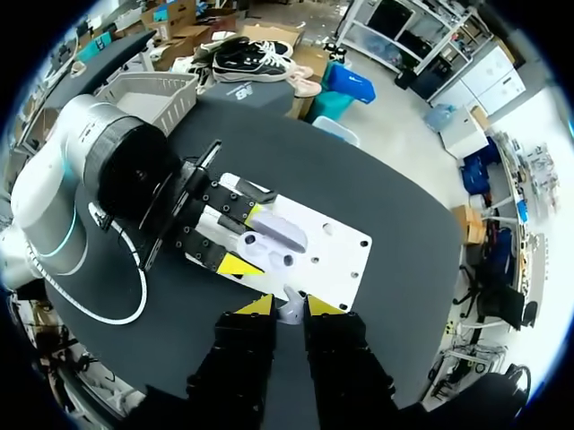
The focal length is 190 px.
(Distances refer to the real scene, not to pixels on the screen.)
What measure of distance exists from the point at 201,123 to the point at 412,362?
2.528ft

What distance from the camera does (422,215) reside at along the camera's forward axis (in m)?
0.40

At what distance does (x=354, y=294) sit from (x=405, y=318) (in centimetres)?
17.2

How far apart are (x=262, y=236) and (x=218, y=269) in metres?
0.04

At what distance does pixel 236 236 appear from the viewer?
0.29m

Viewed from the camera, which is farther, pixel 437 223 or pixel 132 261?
pixel 437 223

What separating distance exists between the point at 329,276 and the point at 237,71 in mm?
657

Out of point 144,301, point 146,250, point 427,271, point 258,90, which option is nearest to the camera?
point 146,250

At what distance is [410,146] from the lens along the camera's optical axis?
1.53 m

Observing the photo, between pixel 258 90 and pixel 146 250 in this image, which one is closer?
pixel 146 250

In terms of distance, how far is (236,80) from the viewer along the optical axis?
492 millimetres

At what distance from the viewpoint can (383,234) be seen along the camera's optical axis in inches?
14.05

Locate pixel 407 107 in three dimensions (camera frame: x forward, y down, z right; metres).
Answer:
(1.720, -1.489, 1.480)

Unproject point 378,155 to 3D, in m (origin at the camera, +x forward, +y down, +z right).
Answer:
(1.388, -0.584, 0.737)

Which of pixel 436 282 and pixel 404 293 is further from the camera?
pixel 436 282

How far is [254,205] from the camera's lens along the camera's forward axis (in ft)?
0.49

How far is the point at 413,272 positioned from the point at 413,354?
0.758ft

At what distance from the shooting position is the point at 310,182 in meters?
0.34

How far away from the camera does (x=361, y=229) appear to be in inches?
13.68

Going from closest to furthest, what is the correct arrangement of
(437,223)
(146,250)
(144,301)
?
(146,250) → (144,301) → (437,223)

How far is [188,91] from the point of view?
0.28 metres

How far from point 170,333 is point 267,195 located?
298 mm

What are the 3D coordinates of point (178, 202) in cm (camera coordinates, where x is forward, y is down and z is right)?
(13.8, -1.9, -9.4)
